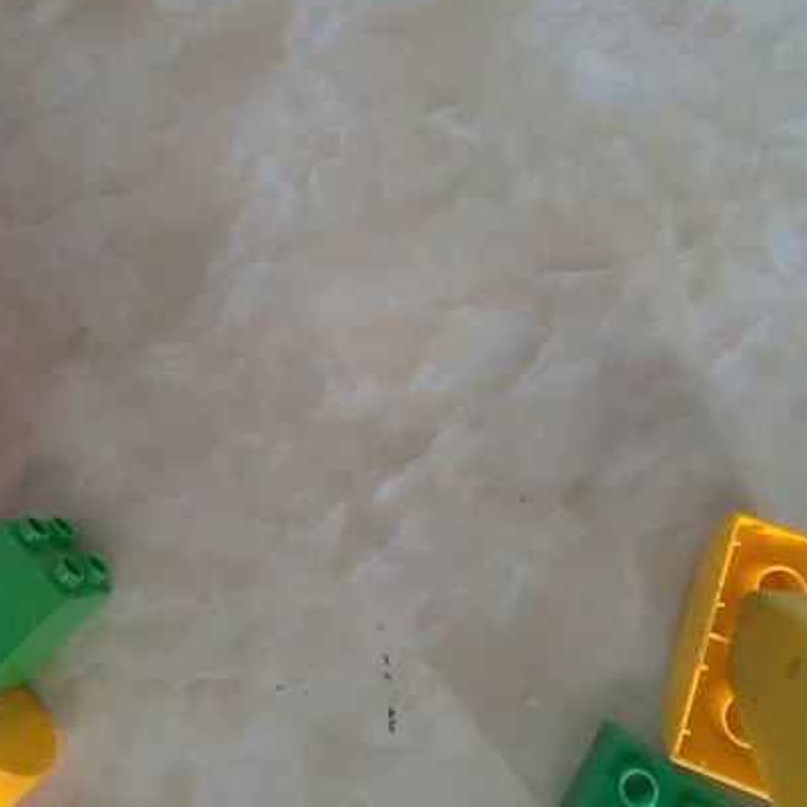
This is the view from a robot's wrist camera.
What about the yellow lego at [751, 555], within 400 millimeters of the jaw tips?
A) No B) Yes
B)
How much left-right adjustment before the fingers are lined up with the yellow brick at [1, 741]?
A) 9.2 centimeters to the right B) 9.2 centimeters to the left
B)
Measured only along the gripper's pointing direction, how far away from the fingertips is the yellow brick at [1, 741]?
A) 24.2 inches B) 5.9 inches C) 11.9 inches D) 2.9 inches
D)
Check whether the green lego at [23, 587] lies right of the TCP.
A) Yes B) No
B)
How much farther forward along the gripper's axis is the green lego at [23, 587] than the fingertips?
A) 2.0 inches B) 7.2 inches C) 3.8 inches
C)
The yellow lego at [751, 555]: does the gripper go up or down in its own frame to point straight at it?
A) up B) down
B)
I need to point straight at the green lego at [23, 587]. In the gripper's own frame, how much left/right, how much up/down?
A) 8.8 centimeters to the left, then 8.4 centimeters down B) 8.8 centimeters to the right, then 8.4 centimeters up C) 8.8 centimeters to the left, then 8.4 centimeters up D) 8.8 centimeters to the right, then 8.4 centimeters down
A)
